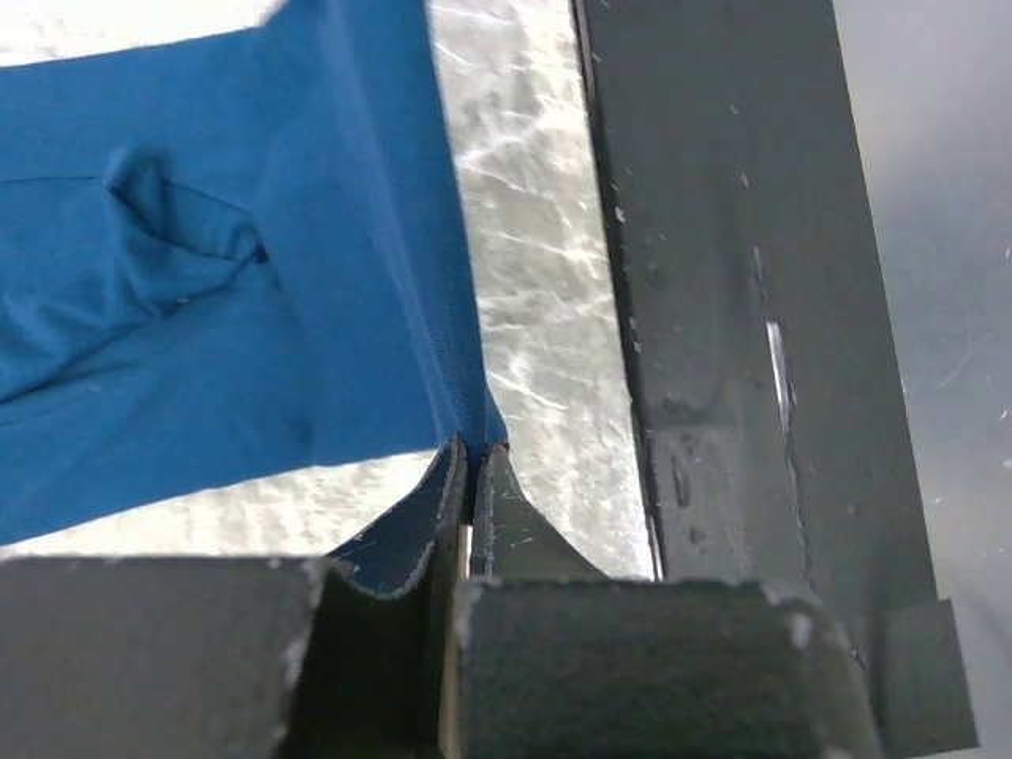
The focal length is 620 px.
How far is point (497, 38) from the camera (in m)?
0.301
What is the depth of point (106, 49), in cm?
30.8
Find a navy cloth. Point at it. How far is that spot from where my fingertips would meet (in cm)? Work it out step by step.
Where the fingertips would meet: pixel (479, 457), depth ≈ 14.9 cm
Navy cloth: pixel (237, 288), depth ≈ 28.8 cm
Ahead = object depth - fingertip depth = 28.8 - 14.9 = 13.9 cm
Right of the fingertips ≈ -11.8 cm
Down from the fingertips ≈ -6.2 cm
Straight-line distance = √(ahead² + right² + down²) = √(13.9² + (-11.8)² + (-6.2)²) = 19.3 cm
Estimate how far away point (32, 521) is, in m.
0.287
